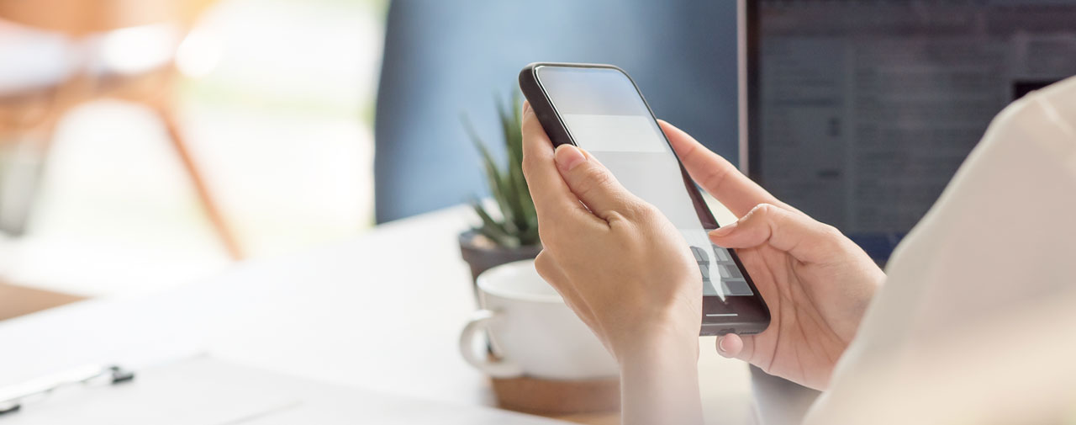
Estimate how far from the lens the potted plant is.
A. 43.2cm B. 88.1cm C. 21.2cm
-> B. 88.1cm
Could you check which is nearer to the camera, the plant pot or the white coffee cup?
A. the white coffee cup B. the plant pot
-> A. the white coffee cup
